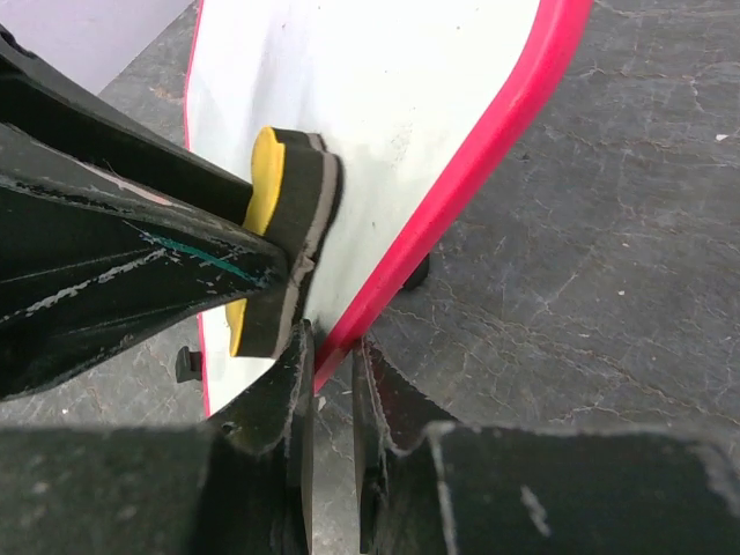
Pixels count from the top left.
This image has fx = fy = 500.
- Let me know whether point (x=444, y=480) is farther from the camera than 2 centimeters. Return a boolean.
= true
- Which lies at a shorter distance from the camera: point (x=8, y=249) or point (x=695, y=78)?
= point (x=8, y=249)
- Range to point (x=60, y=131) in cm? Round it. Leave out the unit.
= 12
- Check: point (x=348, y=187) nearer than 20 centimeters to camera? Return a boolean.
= true
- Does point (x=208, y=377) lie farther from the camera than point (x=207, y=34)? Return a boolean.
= false
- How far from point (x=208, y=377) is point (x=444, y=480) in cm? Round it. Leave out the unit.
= 27
